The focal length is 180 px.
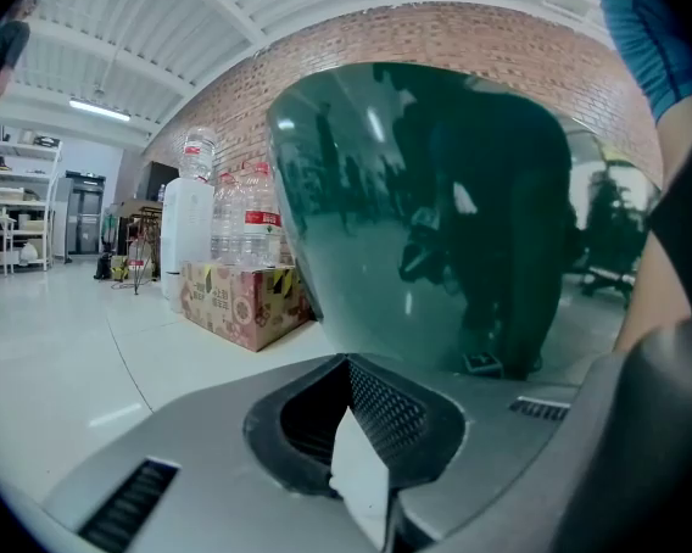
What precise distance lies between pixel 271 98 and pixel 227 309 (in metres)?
1.491

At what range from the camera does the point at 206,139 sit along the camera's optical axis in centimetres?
93.8

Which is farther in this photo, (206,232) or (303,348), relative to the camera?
(206,232)

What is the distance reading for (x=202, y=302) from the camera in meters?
0.690

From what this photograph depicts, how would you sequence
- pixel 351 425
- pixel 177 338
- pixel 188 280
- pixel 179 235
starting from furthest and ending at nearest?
pixel 179 235
pixel 188 280
pixel 177 338
pixel 351 425

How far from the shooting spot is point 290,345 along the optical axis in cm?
67.9

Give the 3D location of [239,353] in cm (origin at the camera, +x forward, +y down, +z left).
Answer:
(57.2, 27.8, 37.0)

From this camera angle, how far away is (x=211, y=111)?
46.48 inches

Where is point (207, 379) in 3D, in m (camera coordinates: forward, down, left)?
(0.412, 0.299, 0.384)

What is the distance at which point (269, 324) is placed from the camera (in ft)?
2.170

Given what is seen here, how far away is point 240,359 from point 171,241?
99.8 centimetres

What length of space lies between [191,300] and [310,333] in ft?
1.957

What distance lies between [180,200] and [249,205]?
2.060ft

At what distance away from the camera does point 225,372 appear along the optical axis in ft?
1.515

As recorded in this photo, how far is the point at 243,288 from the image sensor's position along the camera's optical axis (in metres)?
0.591

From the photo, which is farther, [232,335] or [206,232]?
[206,232]

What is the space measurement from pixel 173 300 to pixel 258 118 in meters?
1.367

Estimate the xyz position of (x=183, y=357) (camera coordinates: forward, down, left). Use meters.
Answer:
(0.474, 0.286, 0.541)

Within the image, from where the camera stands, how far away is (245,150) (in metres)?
1.060

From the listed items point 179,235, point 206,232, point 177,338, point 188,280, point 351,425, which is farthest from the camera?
point 206,232

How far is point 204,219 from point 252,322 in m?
0.988

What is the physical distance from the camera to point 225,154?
3.720 ft

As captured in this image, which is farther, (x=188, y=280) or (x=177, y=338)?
(x=188, y=280)
